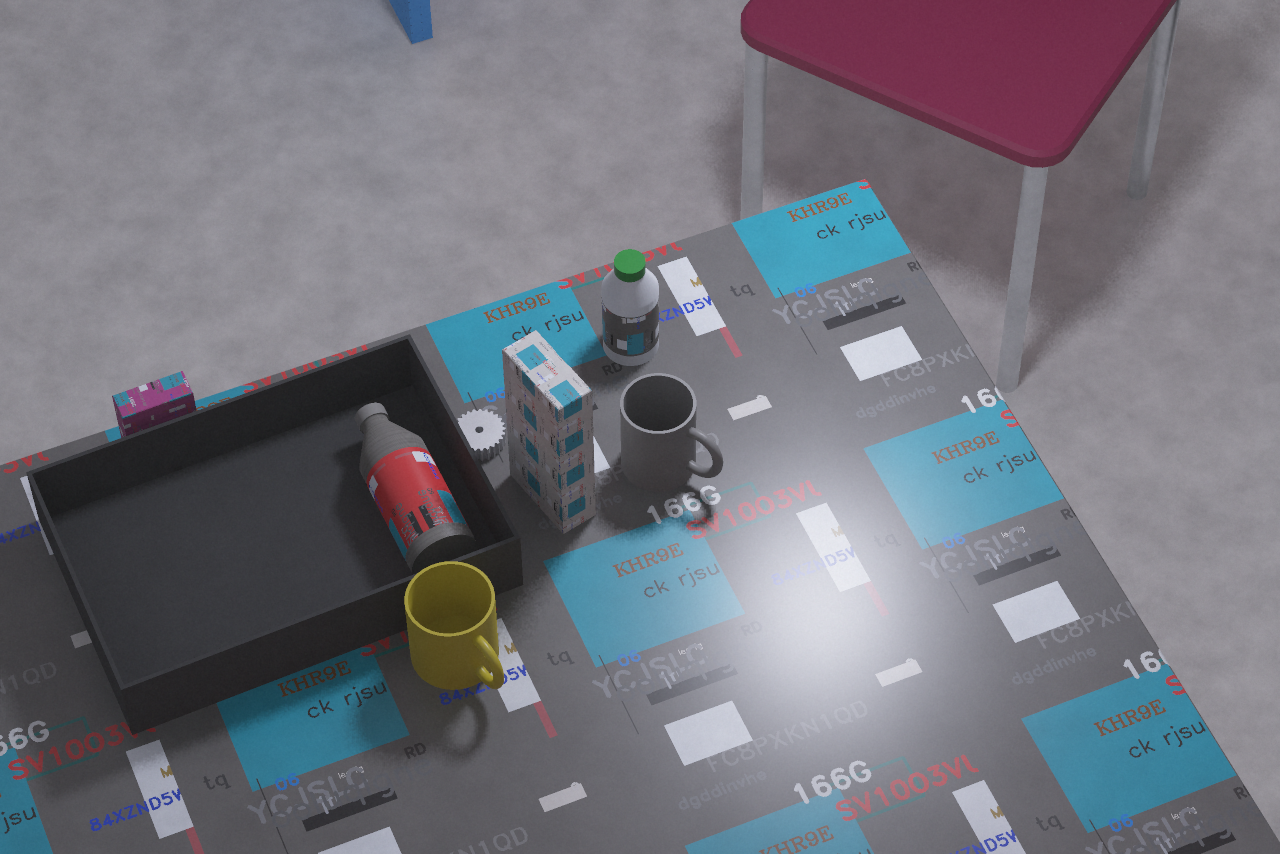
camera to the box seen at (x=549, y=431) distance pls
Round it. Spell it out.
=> two hundred ninety-two centimetres
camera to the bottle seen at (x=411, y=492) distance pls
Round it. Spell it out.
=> two hundred ninety-eight centimetres
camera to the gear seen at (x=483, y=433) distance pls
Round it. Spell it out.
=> three hundred eight centimetres
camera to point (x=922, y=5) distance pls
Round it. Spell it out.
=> three hundred ninety-five centimetres
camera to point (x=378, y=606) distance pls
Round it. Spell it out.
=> two hundred ninety-two centimetres
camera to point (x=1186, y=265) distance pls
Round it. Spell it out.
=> four hundred thirty centimetres
